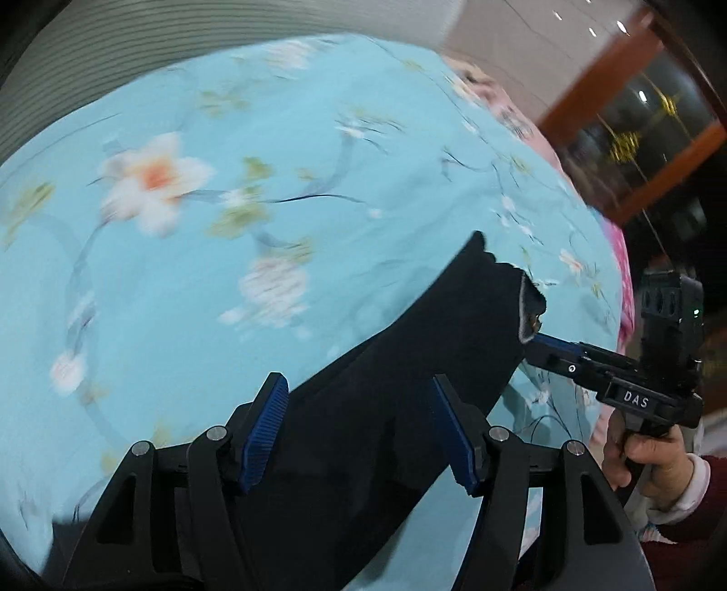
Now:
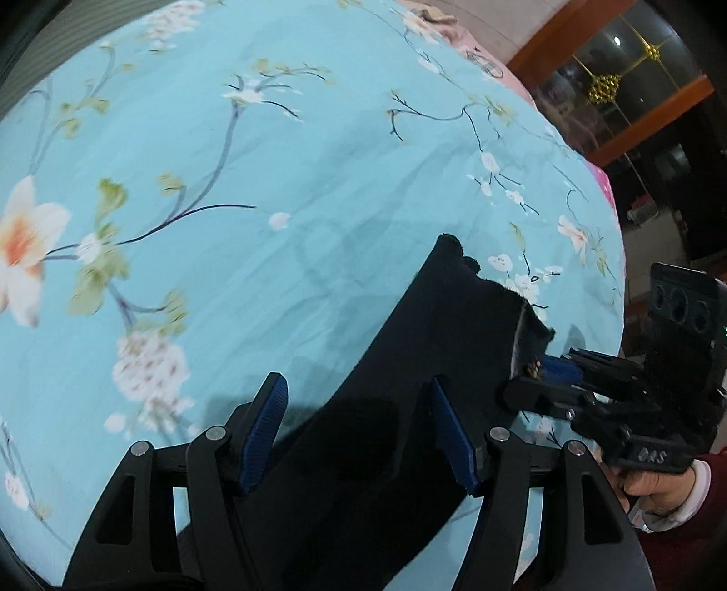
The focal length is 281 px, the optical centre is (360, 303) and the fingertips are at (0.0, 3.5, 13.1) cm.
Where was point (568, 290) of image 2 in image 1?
[564, 300]
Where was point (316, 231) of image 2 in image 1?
[398, 223]
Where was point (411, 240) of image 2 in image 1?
[453, 241]
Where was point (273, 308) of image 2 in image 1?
[369, 261]
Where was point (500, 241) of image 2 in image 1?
[511, 256]
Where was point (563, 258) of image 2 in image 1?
[560, 276]
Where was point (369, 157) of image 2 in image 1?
[429, 187]
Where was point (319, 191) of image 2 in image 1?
[399, 202]
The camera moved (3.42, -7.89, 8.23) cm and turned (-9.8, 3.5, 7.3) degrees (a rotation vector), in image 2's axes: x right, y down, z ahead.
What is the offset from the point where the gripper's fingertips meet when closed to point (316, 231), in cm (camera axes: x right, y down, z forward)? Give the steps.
Match in image 1: (398, 223)
Lens distortion: small
With the camera's turn undone = (398, 223) rotated by (9.8, -3.5, -7.3) degrees = (368, 165)
Shift in y = 165 − 231 = -66 px
Pixels from centre = 165 − 303 = -138 px
Depth = (focal length × move down − pixels from centre × move ahead) / shift = (281 × (-7.89) − (-138) × 8.23) / (-66) = (-2217.09 − (-1135.74)) / (-66) = -1081.35 / (-66) = 16.4 cm
Right of the camera = (x − centre x) × depth / focal length = (316 − 360) × 16.4 / 281 = -2.6 cm
Down from the camera = (y − centre y) × depth / focal length = (231 − 303) × 16.4 / 281 = -4.2 cm
From the fingertips = (right, down, depth) − fingertips = (-2.6, -4.2, 16.4) − (0.0, 3.5, 13.1) = (-2.6, -7.7, 3.3) cm
Between the fingers? no
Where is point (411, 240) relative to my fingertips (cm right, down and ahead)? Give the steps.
Match in image 1: (453, 241)
Lens distortion: too large to triangulate
Estimated depth ≈ 18.5 cm
Right of the camera ≈ 3.5 cm
Down from the camera ≈ -4.2 cm
From the fingertips = (right, down, depth) − fingertips = (3.5, -4.2, 18.5) − (0.0, 3.5, 13.1) = (3.5, -7.7, 5.4) cm
Between the fingers? no
